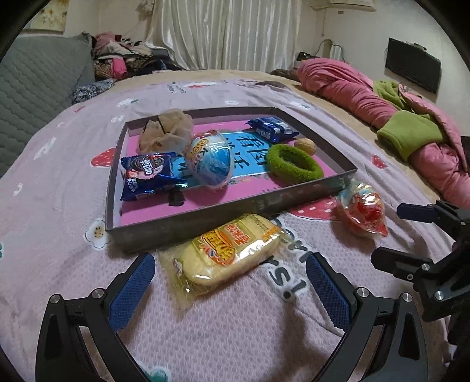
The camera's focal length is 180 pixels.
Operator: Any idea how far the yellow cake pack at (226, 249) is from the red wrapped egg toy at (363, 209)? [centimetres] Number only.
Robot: 12.9
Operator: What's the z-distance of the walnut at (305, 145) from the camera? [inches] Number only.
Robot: 9.6
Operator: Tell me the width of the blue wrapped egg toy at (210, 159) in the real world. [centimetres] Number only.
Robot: 4.4
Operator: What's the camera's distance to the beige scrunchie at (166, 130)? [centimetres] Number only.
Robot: 22.2
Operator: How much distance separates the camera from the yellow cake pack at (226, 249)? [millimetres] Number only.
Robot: 124
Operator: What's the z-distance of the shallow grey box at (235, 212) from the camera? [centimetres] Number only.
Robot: 15.5
